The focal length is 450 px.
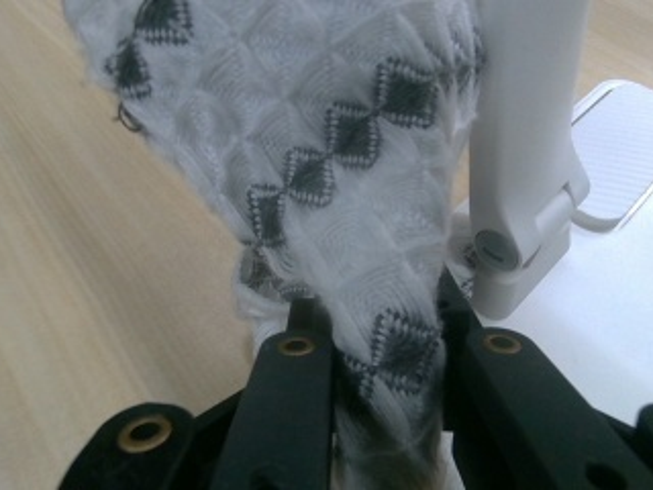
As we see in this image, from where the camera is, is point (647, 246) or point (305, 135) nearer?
point (305, 135)

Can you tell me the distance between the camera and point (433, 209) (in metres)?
0.074

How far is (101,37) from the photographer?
0.246 feet

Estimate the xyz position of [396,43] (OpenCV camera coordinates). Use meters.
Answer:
(0.011, -0.030, 0.066)

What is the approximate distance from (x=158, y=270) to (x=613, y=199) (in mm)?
167

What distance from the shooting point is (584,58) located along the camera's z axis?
247 millimetres

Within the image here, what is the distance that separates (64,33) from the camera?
258mm

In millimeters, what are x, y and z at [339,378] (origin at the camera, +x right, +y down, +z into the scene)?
(2, 23, 75)

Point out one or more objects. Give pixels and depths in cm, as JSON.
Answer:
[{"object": "white cloth", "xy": [331, 184], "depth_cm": 7.3}]

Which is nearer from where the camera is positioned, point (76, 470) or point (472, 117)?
point (76, 470)

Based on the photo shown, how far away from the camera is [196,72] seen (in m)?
0.072

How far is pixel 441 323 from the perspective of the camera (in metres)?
0.079

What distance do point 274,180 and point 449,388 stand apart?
4.7 centimetres

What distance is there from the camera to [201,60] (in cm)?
7.1

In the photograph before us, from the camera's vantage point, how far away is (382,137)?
7.0cm

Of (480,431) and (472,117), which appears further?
(472,117)

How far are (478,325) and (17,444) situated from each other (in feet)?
0.443

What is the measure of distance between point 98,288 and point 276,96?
122mm
